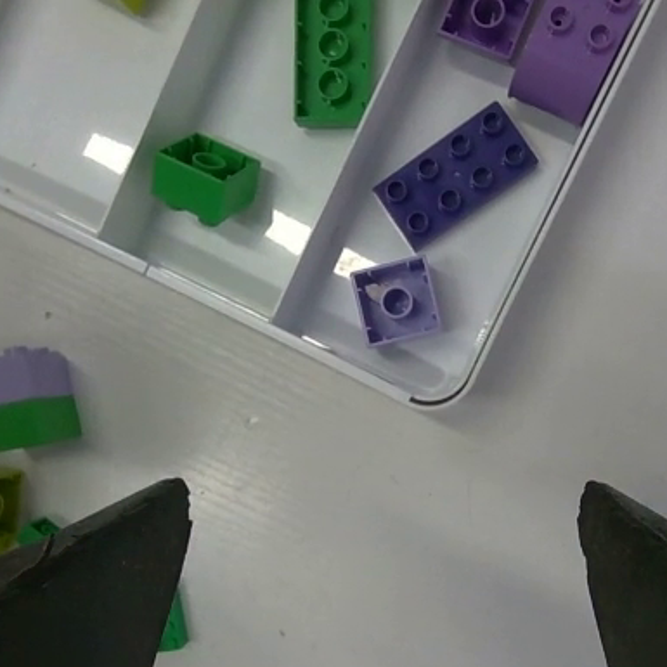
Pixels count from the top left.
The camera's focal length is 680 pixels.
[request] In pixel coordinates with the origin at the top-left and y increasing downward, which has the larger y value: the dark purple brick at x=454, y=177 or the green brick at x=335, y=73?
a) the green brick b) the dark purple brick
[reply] b)
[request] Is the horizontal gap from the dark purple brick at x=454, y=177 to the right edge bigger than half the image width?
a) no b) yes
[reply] a)
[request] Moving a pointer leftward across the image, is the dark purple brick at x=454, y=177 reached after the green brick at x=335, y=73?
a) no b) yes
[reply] a)
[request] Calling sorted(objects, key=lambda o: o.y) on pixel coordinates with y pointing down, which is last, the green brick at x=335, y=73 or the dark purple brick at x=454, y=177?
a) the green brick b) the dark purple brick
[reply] b)
